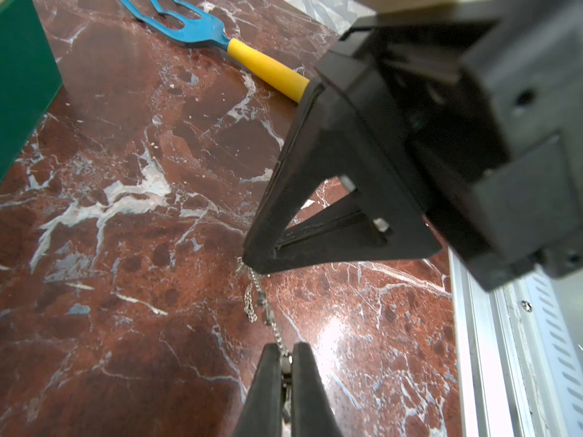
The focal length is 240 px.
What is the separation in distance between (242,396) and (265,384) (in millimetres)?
70

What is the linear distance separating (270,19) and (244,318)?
1.392 ft

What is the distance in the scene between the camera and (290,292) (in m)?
0.166

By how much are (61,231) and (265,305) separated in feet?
0.407

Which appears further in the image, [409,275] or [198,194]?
[409,275]

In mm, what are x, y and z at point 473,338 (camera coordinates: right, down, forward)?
(146, 90, 200)

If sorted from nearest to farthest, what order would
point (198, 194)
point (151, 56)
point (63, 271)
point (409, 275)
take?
point (63, 271), point (198, 194), point (409, 275), point (151, 56)

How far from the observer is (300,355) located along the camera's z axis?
86mm

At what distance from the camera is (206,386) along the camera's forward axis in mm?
124

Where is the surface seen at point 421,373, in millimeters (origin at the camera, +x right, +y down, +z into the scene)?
(89, 99, 169)

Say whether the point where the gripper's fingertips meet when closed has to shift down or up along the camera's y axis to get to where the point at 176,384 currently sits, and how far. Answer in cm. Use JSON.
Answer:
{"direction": "down", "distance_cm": 2.7}

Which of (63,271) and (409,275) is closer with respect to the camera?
(63,271)

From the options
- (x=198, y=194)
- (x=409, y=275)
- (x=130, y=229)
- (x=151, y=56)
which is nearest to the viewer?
(x=130, y=229)

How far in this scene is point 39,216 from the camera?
0.136m

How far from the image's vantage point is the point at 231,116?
0.774ft

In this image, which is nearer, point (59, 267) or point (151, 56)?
point (59, 267)

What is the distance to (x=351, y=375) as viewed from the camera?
15.2 centimetres

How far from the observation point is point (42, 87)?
16.3 cm

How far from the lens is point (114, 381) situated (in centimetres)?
11.3

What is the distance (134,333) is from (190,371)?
0.111ft

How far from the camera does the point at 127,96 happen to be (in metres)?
0.203

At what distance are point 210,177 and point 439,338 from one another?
210 mm

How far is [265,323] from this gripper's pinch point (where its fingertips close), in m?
0.057

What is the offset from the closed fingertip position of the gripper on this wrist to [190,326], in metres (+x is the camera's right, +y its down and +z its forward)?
(-0.054, 0.006, 0.039)

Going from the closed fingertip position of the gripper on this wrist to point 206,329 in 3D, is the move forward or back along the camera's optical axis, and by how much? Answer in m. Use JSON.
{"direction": "forward", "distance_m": 0.041}

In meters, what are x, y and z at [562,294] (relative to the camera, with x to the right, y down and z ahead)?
(0.293, 0.077, 0.271)

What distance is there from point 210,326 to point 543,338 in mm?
287
